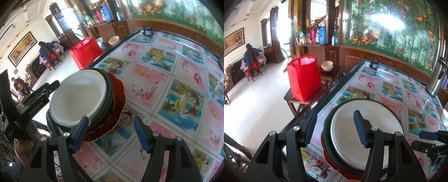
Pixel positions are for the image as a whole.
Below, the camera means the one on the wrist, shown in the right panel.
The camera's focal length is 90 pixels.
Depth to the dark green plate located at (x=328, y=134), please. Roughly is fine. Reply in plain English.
Looks like 125 mm.
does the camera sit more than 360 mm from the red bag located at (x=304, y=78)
Yes.
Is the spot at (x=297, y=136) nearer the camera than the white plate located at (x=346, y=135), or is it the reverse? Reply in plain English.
The closer one is the spot at (x=297, y=136).
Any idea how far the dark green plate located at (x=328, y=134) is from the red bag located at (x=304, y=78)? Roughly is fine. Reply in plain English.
roughly 480 mm
